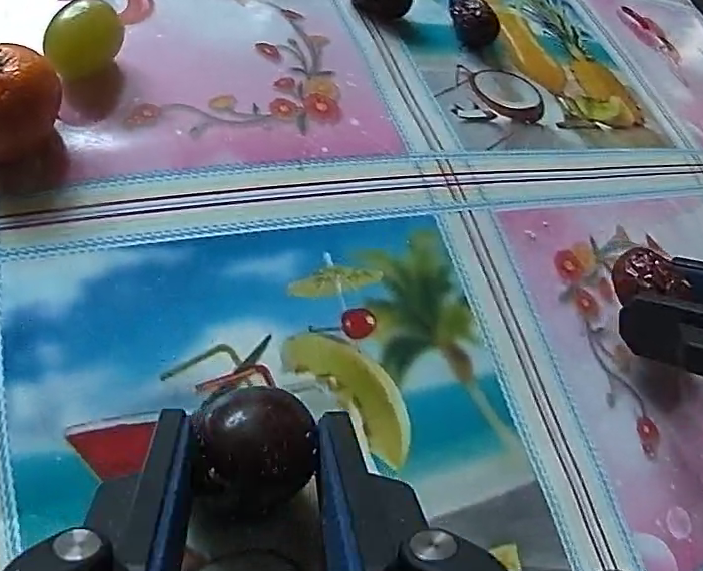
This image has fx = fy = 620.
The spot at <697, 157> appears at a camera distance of 25 cm.
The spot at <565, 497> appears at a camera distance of 15 cm.
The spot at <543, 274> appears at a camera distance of 18 cm.
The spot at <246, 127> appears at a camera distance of 18 cm.
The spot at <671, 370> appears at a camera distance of 18 cm.
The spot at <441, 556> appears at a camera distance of 8 cm.
